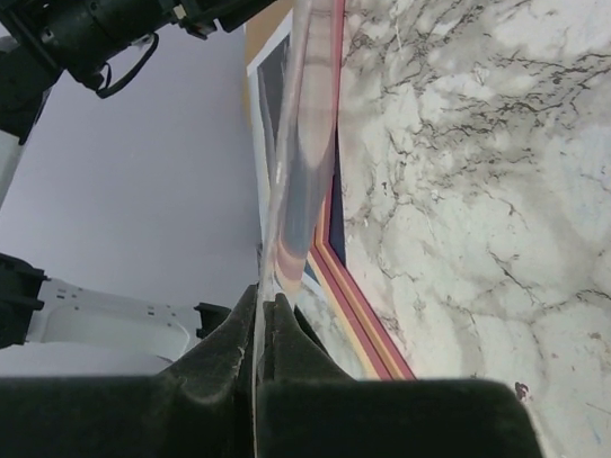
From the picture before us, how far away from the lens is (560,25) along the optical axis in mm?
156

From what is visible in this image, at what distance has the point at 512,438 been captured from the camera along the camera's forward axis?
1.20 inches

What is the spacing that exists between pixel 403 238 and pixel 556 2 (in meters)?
0.16

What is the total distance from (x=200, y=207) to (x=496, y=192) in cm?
70.6

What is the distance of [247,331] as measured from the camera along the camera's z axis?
0.10 metres

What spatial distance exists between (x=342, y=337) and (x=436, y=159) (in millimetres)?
245

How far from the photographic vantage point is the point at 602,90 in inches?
5.66

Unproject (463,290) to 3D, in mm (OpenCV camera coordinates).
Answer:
(81, 32, 229)

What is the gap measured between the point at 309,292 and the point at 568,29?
0.42 m

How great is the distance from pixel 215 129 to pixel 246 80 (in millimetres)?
104

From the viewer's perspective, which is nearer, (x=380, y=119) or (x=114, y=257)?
(x=380, y=119)

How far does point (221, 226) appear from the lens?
0.86 metres

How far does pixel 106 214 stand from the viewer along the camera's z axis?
2.624 ft

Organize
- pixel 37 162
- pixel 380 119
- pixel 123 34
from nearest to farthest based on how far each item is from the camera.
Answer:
pixel 380 119 → pixel 123 34 → pixel 37 162

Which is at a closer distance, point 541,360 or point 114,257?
point 541,360

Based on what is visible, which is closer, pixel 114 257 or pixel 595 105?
pixel 595 105

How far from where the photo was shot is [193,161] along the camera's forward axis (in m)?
0.82

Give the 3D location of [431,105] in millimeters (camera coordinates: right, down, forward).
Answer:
(66, -66, 238)

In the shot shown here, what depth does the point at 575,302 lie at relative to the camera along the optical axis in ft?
0.53

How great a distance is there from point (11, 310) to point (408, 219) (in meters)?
0.41

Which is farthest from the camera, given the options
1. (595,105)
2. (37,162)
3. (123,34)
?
(37,162)

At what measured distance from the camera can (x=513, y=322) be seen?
0.20 metres

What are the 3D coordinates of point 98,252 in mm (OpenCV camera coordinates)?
(-389, 44, 813)
